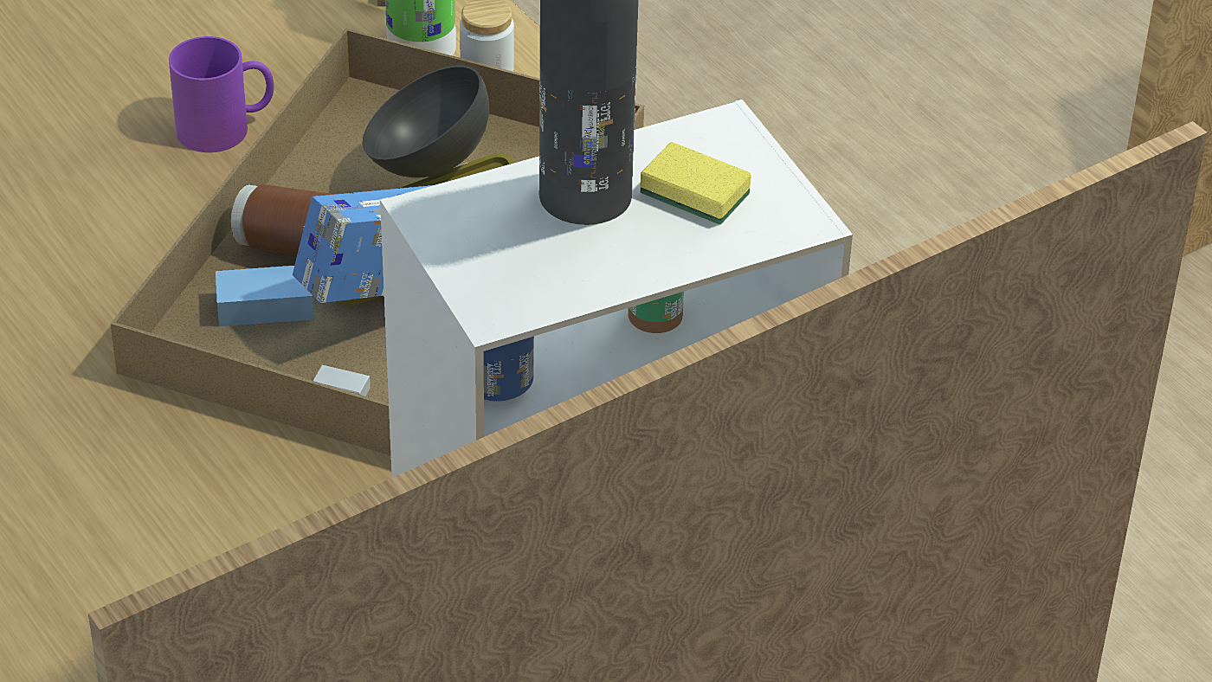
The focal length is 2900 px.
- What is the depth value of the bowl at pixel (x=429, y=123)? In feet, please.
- 11.5 ft
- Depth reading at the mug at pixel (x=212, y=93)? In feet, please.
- 11.4 ft
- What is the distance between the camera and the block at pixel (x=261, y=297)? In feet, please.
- 10.8 ft
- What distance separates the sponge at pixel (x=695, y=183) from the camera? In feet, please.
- 8.9 ft
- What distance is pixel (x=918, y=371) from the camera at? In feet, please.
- 8.7 ft
